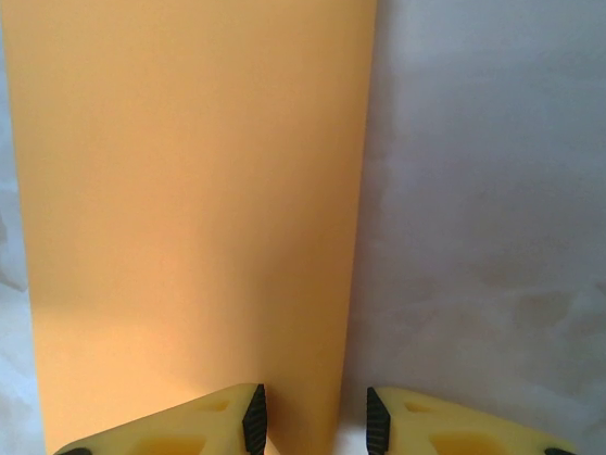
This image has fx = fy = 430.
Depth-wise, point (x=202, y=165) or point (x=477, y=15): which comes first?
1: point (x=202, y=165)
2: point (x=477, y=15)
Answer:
2
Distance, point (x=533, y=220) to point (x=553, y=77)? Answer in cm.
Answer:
2.4 cm
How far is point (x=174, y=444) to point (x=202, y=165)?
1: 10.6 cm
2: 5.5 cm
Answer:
2
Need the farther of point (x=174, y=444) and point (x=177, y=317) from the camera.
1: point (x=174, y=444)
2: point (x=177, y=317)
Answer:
2
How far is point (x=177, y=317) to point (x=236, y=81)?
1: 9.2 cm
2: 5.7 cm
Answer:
2
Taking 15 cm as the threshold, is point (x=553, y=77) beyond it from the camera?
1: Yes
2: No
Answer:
2
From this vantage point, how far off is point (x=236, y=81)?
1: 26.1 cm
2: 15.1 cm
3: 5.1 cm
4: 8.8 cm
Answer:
4
